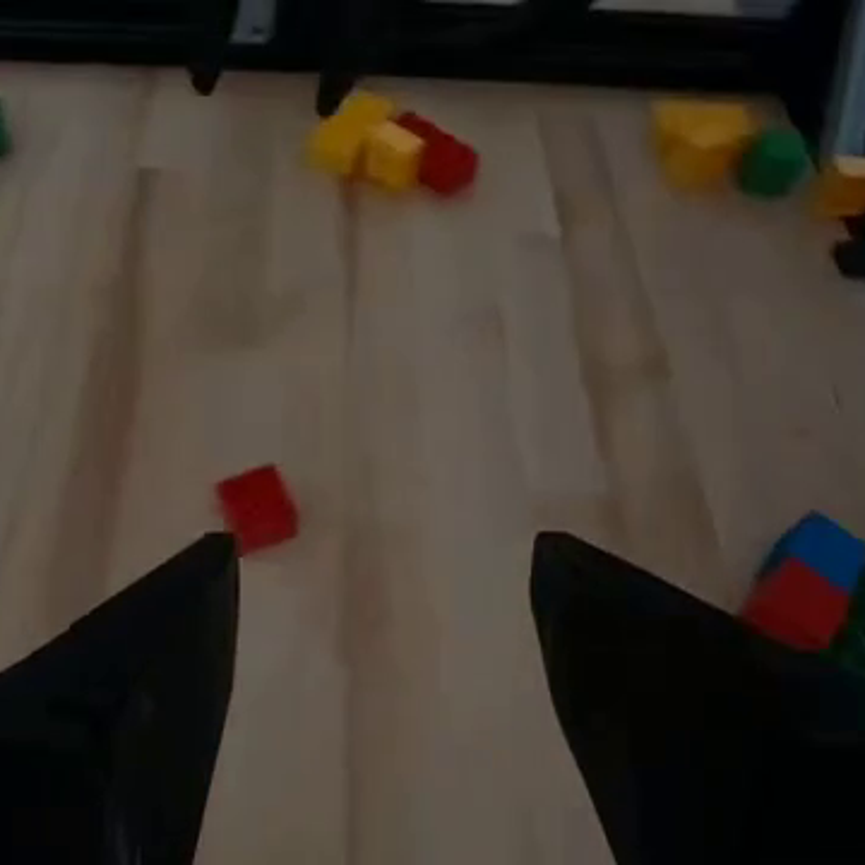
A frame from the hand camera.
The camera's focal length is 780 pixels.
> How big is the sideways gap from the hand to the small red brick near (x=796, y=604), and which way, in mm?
Right by 195 mm
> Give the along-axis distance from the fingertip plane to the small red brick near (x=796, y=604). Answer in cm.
19.6 cm
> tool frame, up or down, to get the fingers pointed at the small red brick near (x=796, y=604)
Down
